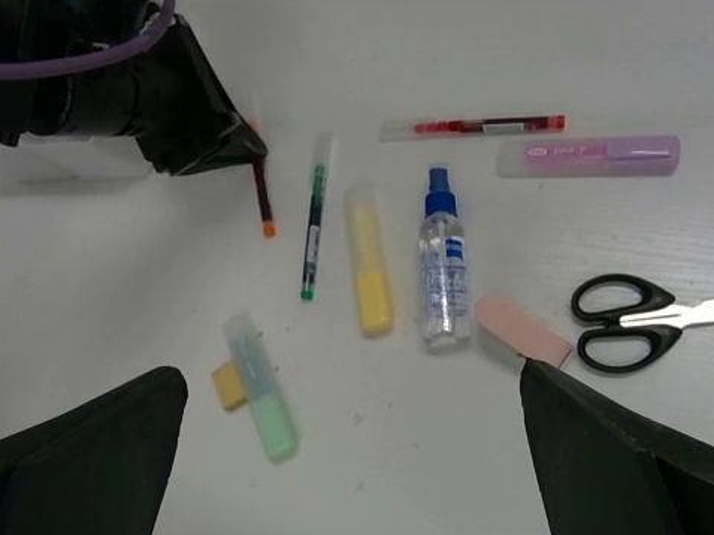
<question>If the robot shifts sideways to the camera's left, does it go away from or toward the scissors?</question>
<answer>away from</answer>
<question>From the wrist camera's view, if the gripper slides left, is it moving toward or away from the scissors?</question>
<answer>away from</answer>
